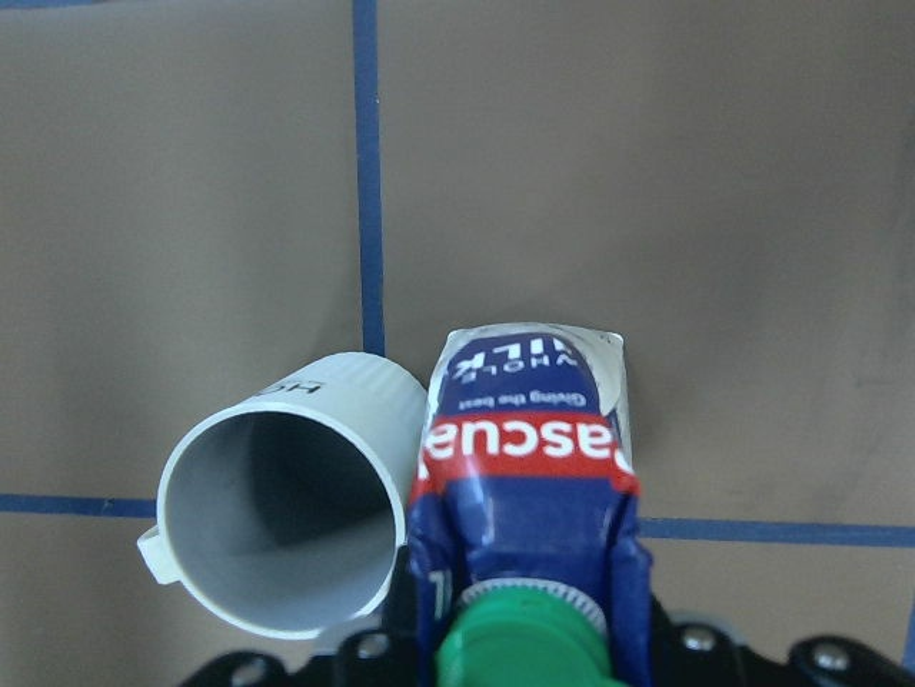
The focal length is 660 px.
Identify whether the cup at (280, 530) is left or right of the gripper in the image.
Measured against the claw, the cup at (280, 530) lies left.
What's the distance from the claw tips to the green cap at (519, 636)? Roughly is fine.
The gap between the jaw tips and the green cap at (519, 636) is about 4 cm.
How much further along its pointing direction must the tool tip go to reach the level of the cup at (280, 530)? Roughly is fine.
Depth-wise, along the approach, the cup at (280, 530) lies in front of the fingers by 12 cm.
